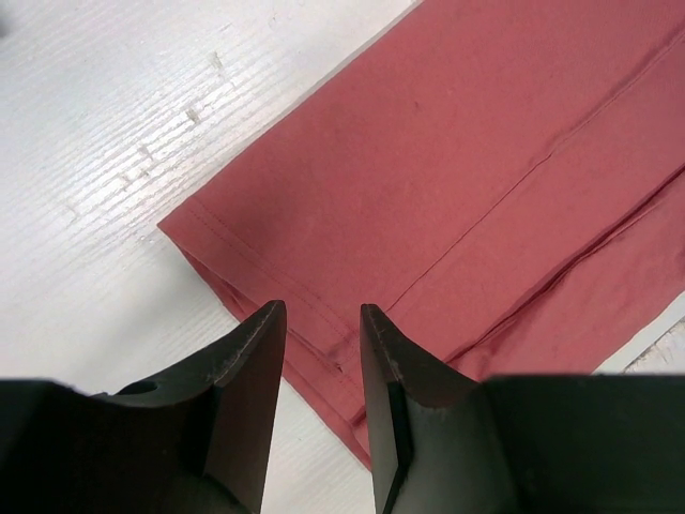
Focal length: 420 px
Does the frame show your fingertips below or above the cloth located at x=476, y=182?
below
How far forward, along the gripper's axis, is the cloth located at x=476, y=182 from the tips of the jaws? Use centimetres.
12.2
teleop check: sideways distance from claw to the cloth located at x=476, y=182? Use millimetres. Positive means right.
+91
